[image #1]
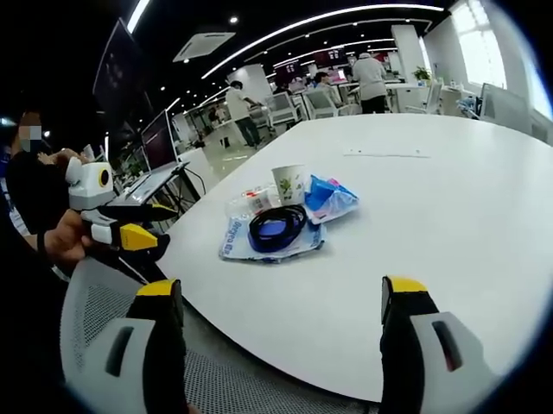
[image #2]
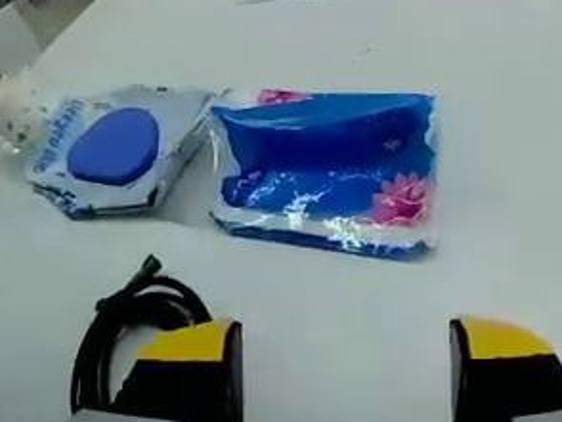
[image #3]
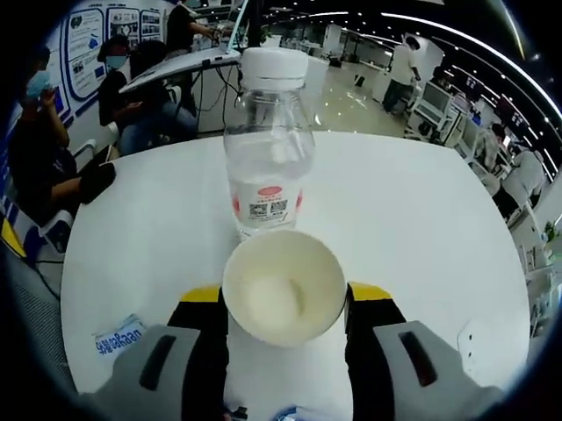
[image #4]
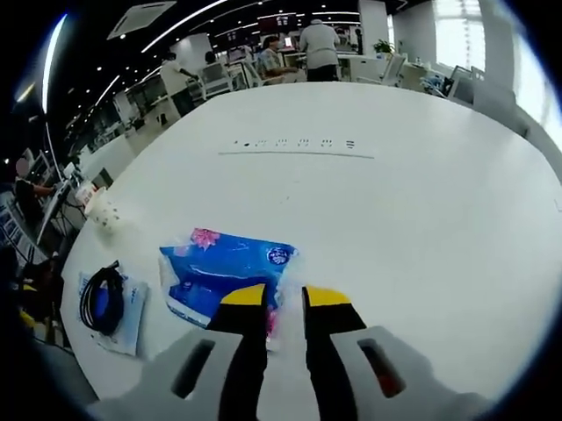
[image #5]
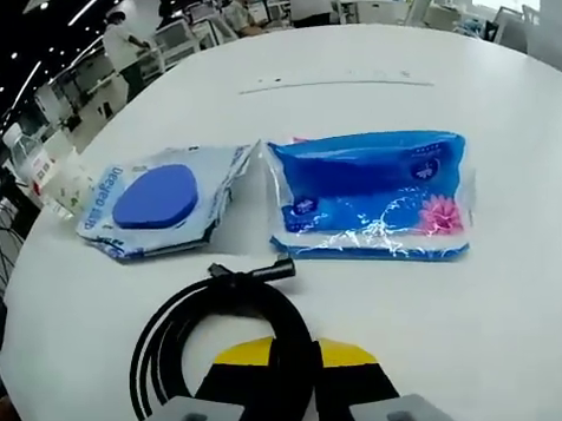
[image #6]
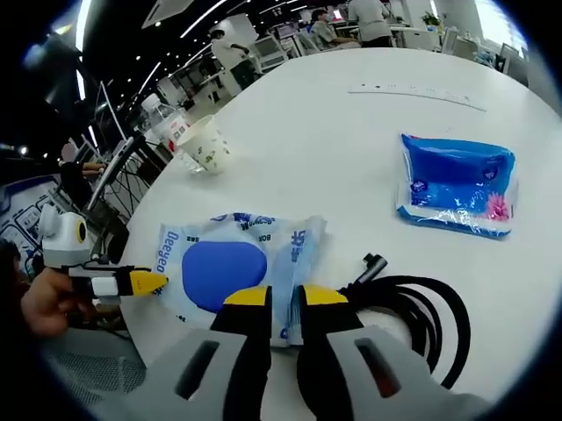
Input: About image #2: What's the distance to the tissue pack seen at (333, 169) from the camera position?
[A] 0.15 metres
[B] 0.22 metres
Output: [B] 0.22 metres
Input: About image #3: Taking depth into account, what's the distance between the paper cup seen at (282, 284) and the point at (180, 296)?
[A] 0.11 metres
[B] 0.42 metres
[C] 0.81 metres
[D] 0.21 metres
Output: [A] 0.11 metres
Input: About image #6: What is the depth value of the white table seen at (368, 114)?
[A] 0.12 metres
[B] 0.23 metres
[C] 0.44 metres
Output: [B] 0.23 metres
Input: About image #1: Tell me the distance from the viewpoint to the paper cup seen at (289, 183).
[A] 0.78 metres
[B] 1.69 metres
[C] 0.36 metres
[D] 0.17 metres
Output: [C] 0.36 metres
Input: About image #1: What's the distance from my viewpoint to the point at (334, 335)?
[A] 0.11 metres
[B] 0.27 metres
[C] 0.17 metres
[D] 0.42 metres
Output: [C] 0.17 metres
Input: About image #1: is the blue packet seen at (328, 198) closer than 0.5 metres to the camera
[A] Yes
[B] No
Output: [A] Yes
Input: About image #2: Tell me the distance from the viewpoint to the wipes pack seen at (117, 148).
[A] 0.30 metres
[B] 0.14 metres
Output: [A] 0.30 metres
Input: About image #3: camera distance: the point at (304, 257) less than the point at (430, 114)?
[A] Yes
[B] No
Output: [A] Yes
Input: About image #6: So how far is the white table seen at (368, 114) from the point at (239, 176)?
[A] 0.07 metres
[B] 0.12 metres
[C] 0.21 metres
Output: [C] 0.21 metres
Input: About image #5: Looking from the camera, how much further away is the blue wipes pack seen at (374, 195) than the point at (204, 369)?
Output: 0.04 metres
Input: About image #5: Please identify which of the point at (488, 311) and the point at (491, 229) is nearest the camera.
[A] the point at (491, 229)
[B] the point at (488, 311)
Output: [B] the point at (488, 311)
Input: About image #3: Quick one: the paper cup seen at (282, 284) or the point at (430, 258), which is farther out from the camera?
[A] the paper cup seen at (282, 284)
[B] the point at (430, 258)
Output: [B] the point at (430, 258)
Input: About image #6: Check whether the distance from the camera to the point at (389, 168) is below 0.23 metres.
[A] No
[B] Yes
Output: [B] Yes
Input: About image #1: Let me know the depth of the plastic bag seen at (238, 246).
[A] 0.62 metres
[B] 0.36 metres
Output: [B] 0.36 metres
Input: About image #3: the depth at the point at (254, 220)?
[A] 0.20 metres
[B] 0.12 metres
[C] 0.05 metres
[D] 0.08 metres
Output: [B] 0.12 metres
